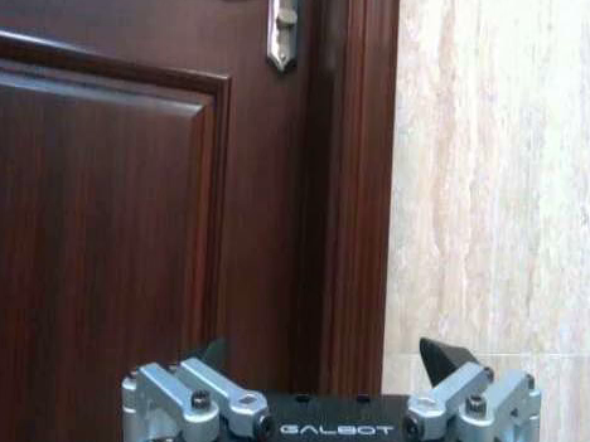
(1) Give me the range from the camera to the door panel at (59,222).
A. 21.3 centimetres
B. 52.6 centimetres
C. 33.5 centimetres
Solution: B. 52.6 centimetres
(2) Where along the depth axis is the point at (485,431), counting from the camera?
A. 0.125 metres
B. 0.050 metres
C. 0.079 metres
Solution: A. 0.125 metres
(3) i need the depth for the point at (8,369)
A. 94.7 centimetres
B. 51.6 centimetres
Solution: B. 51.6 centimetres
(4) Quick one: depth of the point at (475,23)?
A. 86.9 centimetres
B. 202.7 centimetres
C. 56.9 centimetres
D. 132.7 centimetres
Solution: C. 56.9 centimetres
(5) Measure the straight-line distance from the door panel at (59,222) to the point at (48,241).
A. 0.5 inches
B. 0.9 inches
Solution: B. 0.9 inches
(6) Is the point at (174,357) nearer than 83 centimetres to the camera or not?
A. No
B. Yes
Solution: B. Yes
